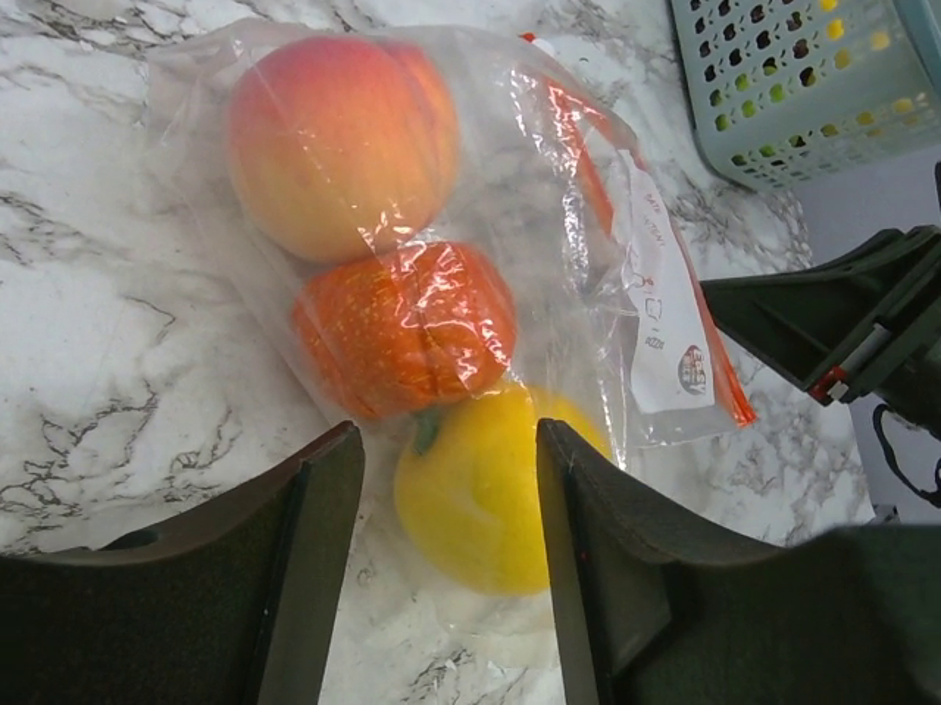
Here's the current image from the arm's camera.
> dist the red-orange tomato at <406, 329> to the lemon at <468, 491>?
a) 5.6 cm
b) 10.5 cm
a)
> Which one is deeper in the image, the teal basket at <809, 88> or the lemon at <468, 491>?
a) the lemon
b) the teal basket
b)
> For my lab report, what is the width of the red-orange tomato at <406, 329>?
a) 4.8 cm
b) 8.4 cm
a)
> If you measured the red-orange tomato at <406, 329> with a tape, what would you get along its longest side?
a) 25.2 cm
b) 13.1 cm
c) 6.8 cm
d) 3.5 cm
c)
